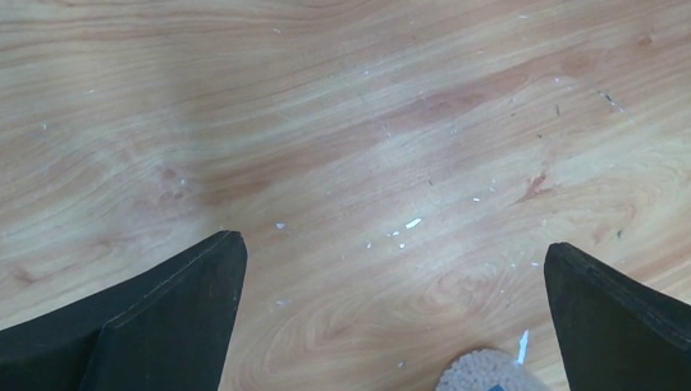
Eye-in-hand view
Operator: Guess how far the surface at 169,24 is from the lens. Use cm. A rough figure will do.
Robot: Approx. 26 centimetres.
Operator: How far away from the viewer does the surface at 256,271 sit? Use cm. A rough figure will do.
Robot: Approx. 28 centimetres.
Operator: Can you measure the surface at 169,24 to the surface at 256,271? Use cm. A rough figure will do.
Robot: Approx. 13 centimetres.
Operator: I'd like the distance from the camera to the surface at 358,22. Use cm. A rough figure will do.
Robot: Approx. 28 centimetres.
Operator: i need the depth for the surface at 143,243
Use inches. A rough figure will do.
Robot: Approx. 11 inches.
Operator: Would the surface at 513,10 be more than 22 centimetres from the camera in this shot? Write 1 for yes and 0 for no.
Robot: 1
